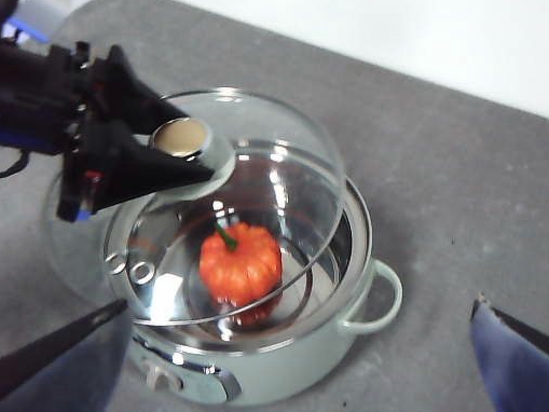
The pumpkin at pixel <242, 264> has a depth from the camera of 449 mm.
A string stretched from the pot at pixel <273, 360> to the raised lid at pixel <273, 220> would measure 184 mm.
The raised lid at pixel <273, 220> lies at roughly 531 mm from the camera.
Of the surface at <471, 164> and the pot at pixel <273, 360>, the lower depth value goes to the pot at pixel <273, 360>.
